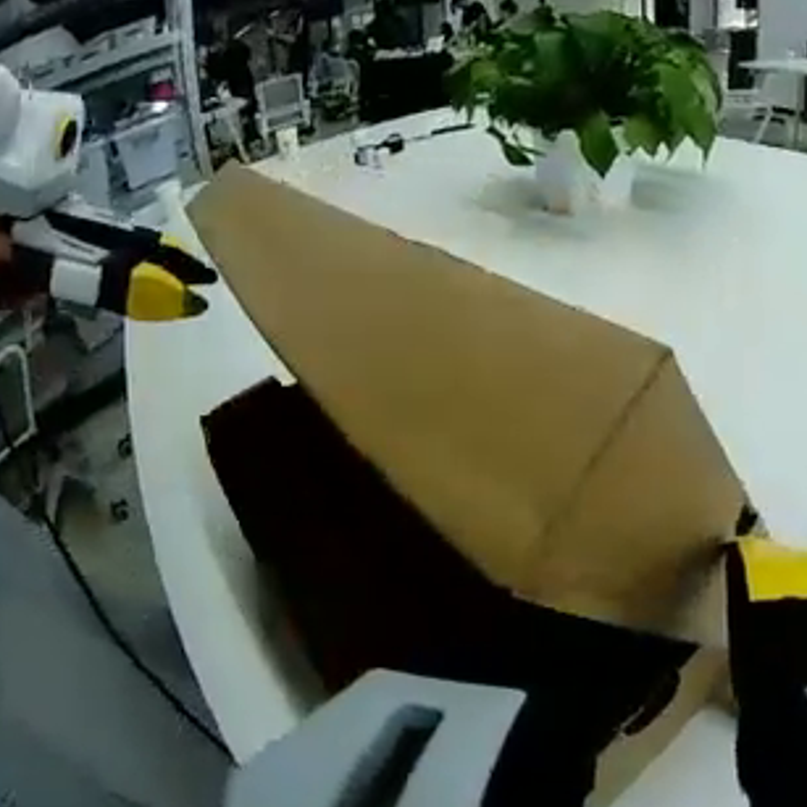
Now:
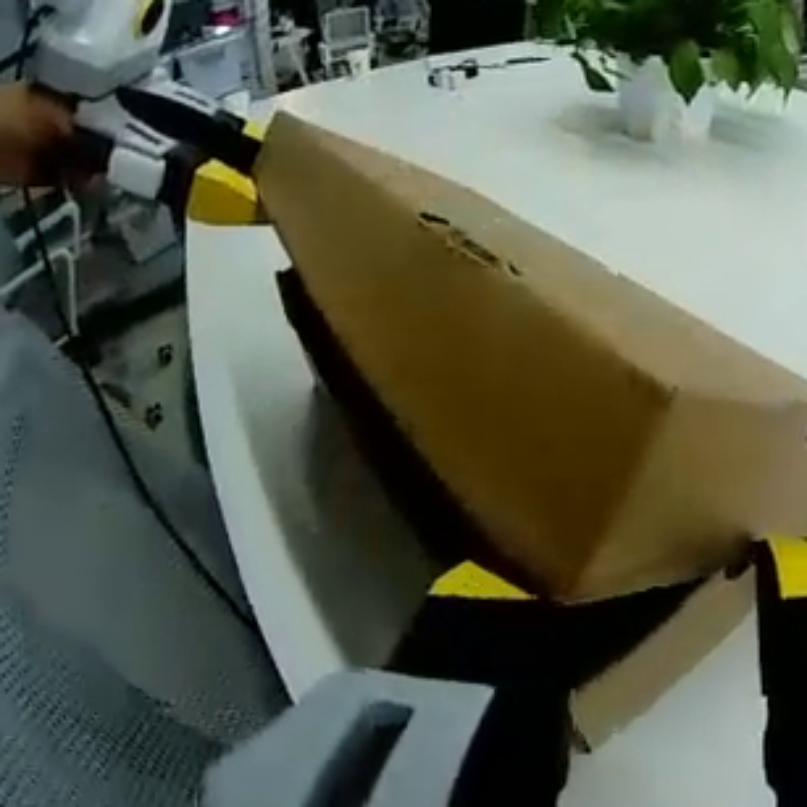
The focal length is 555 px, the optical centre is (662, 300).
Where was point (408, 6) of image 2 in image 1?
[341, 69]
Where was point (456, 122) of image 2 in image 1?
[380, 203]
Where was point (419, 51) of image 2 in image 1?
[352, 116]
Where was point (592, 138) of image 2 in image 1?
[513, 215]
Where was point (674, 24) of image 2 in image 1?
[581, 96]
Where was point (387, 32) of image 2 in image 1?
[322, 97]
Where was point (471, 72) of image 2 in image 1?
[396, 147]
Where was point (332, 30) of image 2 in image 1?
[267, 99]
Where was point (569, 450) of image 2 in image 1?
moved
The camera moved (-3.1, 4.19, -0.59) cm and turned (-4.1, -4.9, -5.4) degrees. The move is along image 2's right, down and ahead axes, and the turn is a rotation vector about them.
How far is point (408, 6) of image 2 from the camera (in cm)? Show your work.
Match in image 1: (341, 69)
Lens distortion: too large to triangulate
Depth by eye: about 492.7 cm
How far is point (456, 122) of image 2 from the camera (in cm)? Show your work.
Match in image 1: (380, 203)
Lens distortion: too large to triangulate
Depth by eye: about 85.4 cm
